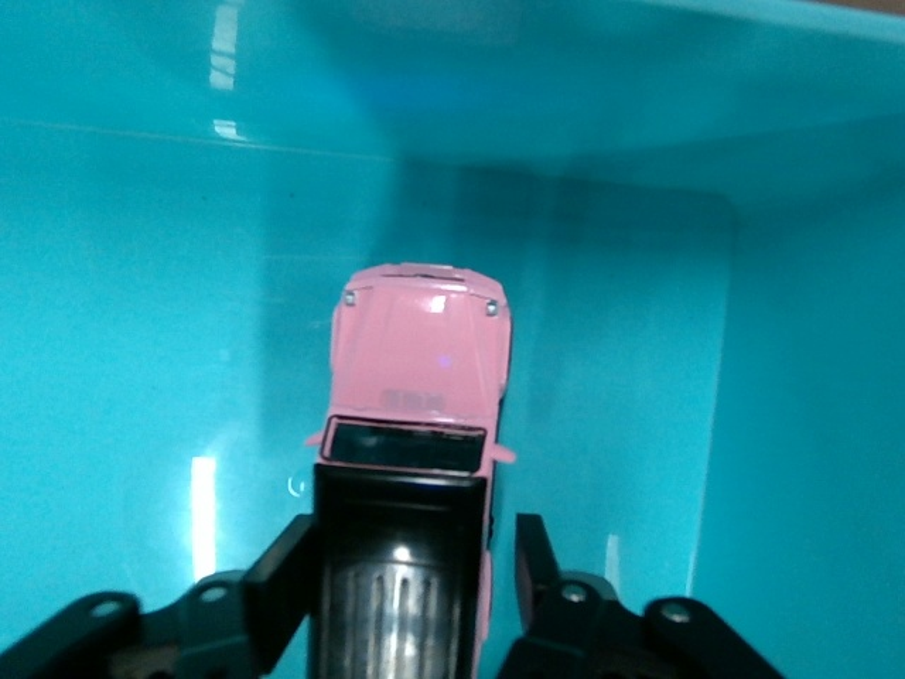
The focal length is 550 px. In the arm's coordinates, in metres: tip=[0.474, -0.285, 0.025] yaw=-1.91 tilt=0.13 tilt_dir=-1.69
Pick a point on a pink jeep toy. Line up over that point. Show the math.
Pink jeep toy: at (422, 331)
Spot straight below the gripper: (419, 540)
Gap right in the image ≈ 0.000 m
Gap up in the image ≈ 0.065 m
Image right, in the arm's axes = (cos(yaw), sin(yaw)) = (cos(-1.91), sin(-1.91)) = (-0.333, -0.943)
Image up, in the arm's axes = (-sin(yaw), cos(yaw)) = (0.943, -0.333)
Move = gap right × image right + gap up × image up = 0.000 × (-0.333, -0.943) + 0.065 × (0.943, -0.333) = (0.061, -0.022) m
Target = tip + move = (0.474, -0.285) + (0.061, -0.022) = (0.535, -0.307) m
Length of the move = √(0.061² + (-0.022)²) = 0.065 m
Lined up before the move (within 0.02 m)? 0.065 ≥ 0.02, so no
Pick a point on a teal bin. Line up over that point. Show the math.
Teal bin: at (673, 173)
Spot straight below the gripper: (419, 540)
Gap right in the image ≈ 0.088 m
Gap up in the image ≈ 0.113 m
Image right, in the arm's axes = (cos(yaw), sin(yaw)) = (cos(-1.91), sin(-1.91)) = (-0.333, -0.943)
Image up, in the arm's axes = (-sin(yaw), cos(yaw)) = (0.943, -0.333)
Move = gap right × image right + gap up × image up = 0.088 × (-0.333, -0.943) + 0.113 × (0.943, -0.333) = (0.077, -0.121) m
Target = tip + move = (0.474, -0.285) + (0.077, -0.121) = (0.551, -0.406) m
Length of the move = √(0.077² + (-0.121)²) = 0.143 m
Lined up before the move (within 0.02 m)? 0.143 ≥ 0.02, so no
